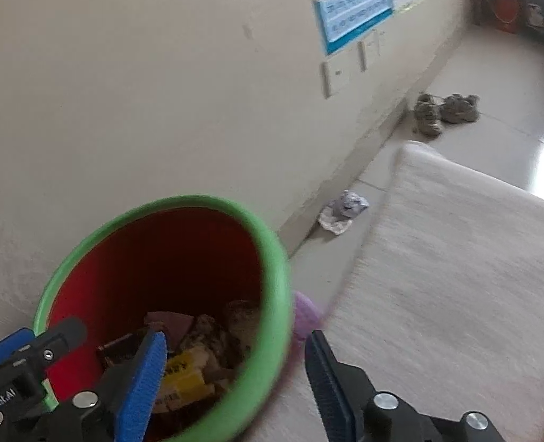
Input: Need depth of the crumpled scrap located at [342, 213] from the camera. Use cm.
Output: Maybe 83.1 centimeters.
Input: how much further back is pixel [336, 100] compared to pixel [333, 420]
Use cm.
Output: Approximately 63.2 centimeters.
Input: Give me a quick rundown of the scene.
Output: A round container with a green rim and red inside sits at the left, holding a mix of wrappers and scraps. A pale surface fills the right side, with a crumpled scrap on the tiled floor by the wall and a pair of shoes further back. Black gripper parts show along the bottom edge.
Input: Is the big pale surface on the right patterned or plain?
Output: It looks mostly plain, with faint mottling and no bold pattern.
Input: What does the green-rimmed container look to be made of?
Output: Probably plastic
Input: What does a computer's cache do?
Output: It keeps frequently used data close at hand so it can be fetched faster.
